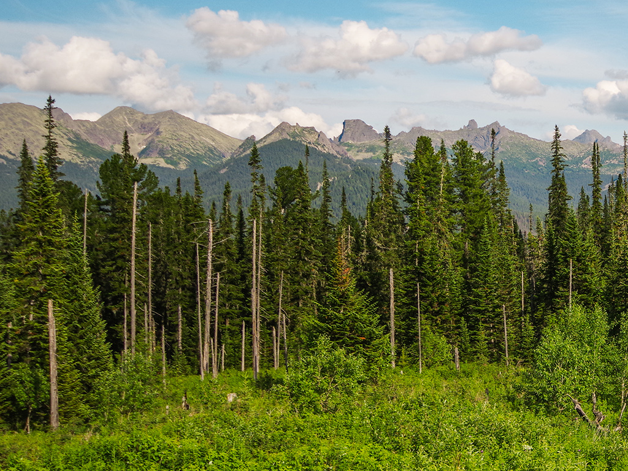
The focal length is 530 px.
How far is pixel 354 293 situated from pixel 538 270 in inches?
1608

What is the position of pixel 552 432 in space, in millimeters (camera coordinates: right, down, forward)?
(9169, 7610, 19069)

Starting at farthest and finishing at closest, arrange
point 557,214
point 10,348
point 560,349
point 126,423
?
point 557,214 > point 10,348 > point 560,349 > point 126,423

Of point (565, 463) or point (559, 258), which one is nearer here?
point (565, 463)

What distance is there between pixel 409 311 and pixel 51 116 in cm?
4272

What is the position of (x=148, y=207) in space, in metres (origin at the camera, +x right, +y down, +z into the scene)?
(-17.54, -2.91, 59.77)

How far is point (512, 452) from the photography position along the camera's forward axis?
13.9 metres

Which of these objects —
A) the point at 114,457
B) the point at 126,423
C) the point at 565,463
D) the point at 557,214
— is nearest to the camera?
the point at 565,463

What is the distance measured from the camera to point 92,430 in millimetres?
26185

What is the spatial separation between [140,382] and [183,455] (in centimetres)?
1586

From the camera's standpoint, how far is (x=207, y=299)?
38.6 metres

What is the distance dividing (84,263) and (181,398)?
14291mm

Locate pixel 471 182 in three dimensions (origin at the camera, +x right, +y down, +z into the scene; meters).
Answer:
(17.51, -5.85, 56.80)

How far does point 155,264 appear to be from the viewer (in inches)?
2493

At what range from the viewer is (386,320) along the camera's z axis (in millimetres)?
53956

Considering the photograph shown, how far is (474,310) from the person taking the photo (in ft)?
173

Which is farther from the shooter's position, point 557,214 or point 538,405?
point 557,214

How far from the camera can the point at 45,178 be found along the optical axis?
3237 centimetres

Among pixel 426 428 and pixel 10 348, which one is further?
pixel 10 348

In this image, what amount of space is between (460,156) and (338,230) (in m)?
23.3

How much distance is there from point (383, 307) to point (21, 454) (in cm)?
4027

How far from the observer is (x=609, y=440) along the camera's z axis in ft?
59.1

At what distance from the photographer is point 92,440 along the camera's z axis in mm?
18135
